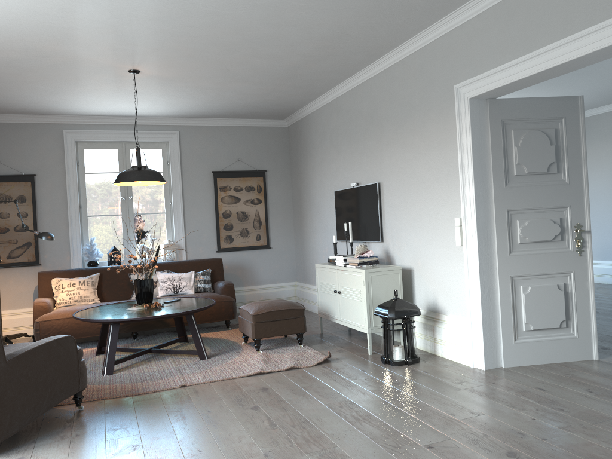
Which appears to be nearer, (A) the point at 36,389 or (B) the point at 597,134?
(A) the point at 36,389

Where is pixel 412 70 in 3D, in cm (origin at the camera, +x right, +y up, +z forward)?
(95, 139, 474)

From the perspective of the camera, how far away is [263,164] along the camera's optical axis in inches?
303

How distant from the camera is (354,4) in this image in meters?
3.80

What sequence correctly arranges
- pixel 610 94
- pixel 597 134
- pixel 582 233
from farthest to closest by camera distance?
pixel 597 134
pixel 610 94
pixel 582 233

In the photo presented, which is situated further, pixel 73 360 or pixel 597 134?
pixel 597 134

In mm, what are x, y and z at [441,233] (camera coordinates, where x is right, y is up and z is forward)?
(1143, -62, 4457)

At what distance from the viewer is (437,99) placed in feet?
14.5

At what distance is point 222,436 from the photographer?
303 cm

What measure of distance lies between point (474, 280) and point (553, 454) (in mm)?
1655

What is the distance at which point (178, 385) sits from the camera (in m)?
4.06

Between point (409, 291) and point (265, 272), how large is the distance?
3.10 metres

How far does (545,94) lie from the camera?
7089 millimetres

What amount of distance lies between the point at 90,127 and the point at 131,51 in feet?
8.87

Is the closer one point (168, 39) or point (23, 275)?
point (168, 39)

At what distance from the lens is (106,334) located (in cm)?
526

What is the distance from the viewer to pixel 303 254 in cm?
751

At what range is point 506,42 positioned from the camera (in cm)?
365

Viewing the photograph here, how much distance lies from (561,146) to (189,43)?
10.2ft

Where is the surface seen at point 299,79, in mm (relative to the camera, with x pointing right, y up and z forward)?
(-73, 1566, 5650)

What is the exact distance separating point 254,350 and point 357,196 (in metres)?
1.98

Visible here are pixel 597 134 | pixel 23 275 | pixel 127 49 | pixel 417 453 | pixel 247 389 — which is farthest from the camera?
pixel 597 134

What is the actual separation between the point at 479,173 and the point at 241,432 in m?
2.53
